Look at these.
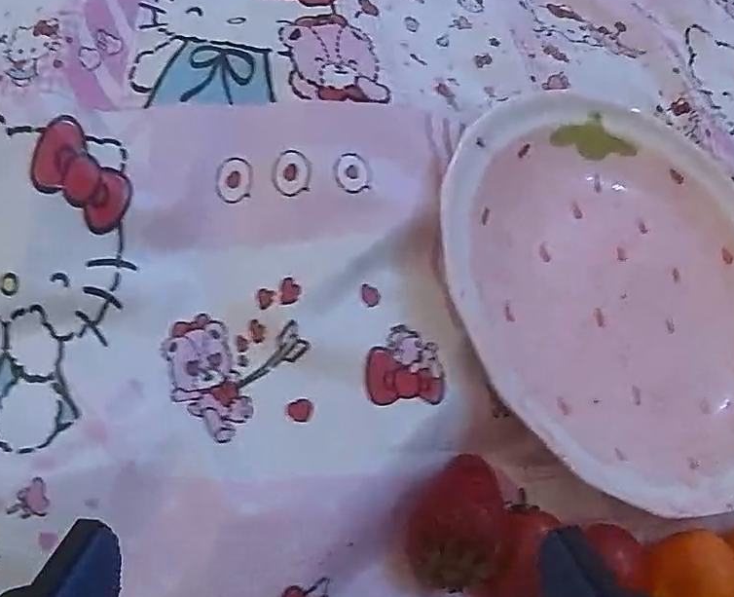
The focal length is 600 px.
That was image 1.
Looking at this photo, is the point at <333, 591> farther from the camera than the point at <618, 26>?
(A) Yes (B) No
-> B
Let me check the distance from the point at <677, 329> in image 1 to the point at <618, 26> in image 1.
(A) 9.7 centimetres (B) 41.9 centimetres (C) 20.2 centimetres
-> C
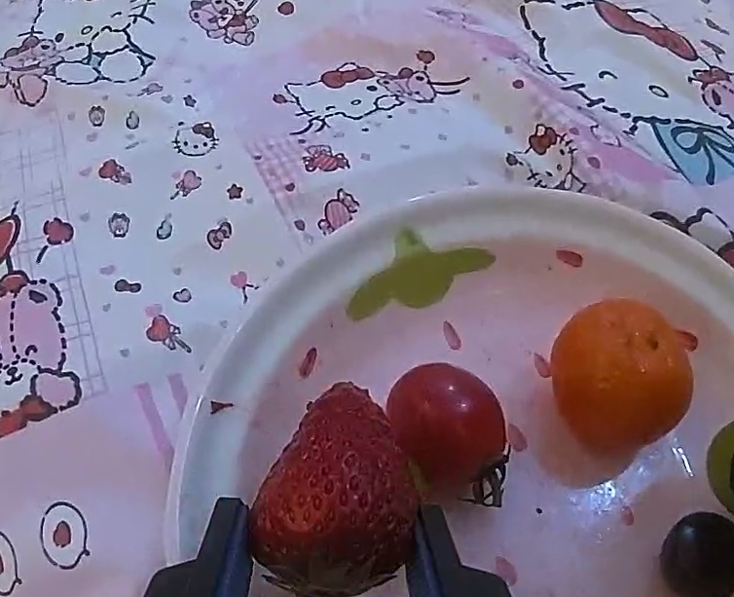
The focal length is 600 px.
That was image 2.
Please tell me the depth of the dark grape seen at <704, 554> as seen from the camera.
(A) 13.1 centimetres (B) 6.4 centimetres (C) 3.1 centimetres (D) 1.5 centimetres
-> A
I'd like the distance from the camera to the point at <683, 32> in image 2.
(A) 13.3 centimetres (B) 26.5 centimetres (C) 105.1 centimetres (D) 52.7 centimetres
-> B
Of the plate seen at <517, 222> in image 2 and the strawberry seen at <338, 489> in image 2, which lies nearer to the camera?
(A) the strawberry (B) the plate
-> A
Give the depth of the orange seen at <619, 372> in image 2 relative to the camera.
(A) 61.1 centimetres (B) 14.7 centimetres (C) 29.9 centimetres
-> B
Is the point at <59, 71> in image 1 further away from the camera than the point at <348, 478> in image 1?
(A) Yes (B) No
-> A
